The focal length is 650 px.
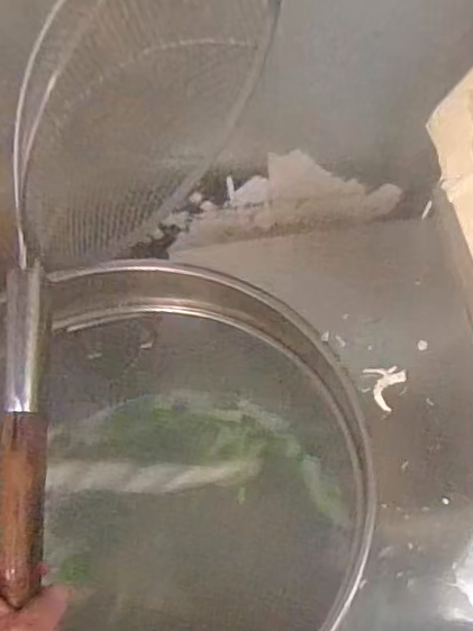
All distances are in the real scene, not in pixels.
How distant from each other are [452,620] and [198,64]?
0.49m

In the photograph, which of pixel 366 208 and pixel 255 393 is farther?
pixel 255 393

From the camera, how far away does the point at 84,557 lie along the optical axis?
823 mm

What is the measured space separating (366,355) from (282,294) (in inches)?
4.52

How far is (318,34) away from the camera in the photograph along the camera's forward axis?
2.216 feet

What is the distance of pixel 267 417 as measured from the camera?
2.972 ft

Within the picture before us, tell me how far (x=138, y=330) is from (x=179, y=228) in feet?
0.46

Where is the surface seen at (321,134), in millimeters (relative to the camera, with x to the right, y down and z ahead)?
(97, -187, 757)

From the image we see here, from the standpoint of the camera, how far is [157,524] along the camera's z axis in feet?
2.79

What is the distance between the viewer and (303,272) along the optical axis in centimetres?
76.0

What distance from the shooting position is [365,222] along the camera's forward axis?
0.82 metres

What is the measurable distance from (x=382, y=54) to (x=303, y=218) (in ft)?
0.65

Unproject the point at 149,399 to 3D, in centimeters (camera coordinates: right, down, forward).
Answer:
(-11.7, 12.1, 92.3)

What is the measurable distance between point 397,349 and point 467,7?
0.31 m

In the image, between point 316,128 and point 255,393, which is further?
point 255,393

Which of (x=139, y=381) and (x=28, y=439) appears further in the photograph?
(x=139, y=381)

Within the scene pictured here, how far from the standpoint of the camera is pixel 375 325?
695 mm

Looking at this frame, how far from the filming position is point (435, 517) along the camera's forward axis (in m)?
0.56

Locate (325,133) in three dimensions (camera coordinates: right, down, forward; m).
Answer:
(0.101, -0.188, 0.756)

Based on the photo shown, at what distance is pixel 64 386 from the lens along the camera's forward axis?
85.2 cm

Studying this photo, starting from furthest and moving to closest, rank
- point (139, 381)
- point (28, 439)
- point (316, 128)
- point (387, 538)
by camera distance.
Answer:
point (139, 381)
point (316, 128)
point (387, 538)
point (28, 439)

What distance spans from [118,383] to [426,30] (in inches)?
21.28

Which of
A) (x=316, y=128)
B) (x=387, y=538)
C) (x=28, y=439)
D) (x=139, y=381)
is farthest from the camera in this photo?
(x=139, y=381)
